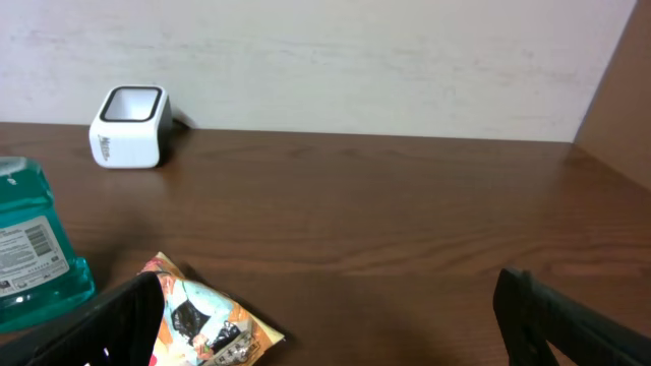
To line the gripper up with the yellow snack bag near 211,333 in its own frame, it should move 2.9 inches to the left and 4.3 inches down.
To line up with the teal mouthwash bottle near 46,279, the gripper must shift left.
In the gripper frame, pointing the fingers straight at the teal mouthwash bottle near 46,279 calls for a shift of 8.2 inches to the left and 3.8 inches down.
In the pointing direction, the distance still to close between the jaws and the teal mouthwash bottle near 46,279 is 4.7 inches.
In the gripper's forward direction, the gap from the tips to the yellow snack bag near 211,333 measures 3.2 inches.
